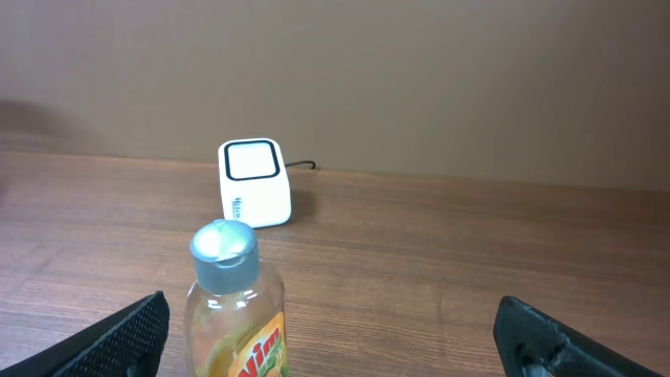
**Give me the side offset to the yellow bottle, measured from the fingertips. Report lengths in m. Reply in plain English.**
0.047 m to the left to line up with the yellow bottle.

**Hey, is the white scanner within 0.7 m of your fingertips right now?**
Yes

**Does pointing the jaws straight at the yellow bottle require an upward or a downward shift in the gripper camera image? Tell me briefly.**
Looks like down.

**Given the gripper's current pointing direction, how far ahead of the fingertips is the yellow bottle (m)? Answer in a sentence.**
It's 0.050 m.

